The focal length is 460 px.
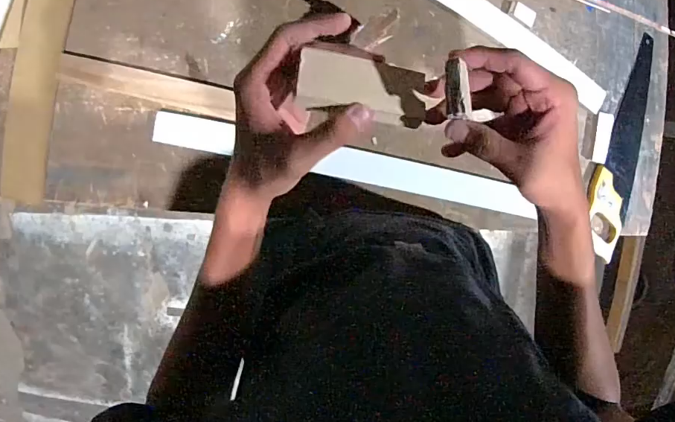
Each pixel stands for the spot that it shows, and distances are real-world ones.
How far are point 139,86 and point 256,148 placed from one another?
383mm

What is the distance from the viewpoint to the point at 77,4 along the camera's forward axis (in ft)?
1.793

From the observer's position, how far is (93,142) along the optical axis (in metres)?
0.598

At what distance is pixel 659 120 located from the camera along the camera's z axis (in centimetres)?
66.2

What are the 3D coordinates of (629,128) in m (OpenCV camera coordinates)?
(0.493, -0.134, 0.655)

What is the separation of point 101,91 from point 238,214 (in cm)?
39.7

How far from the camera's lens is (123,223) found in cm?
129.0

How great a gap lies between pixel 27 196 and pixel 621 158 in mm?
958

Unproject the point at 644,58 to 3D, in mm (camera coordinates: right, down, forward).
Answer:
(533, -258, 636)

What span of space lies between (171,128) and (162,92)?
54 millimetres

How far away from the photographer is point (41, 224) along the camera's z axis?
1.246m

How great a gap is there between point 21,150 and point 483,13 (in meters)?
0.724

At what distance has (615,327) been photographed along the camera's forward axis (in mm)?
1400

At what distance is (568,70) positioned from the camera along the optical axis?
62.9cm

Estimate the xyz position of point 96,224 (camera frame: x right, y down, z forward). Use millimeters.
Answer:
(-747, 46, 1289)

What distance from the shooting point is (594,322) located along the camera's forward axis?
13.84 inches

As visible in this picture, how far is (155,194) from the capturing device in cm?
63.5
